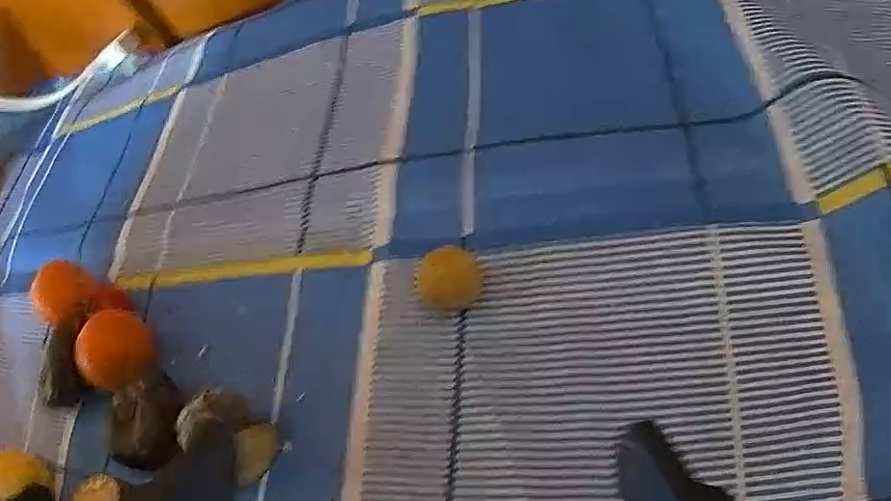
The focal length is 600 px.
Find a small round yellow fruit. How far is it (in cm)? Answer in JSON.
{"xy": [447, 273], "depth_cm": 21.2}
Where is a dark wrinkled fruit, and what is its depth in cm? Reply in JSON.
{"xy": [147, 404], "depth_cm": 22.3}
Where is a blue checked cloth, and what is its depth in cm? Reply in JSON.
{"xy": [849, 191], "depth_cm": 17.1}
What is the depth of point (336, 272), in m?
0.25
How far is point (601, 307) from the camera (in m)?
0.20
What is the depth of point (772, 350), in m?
0.17
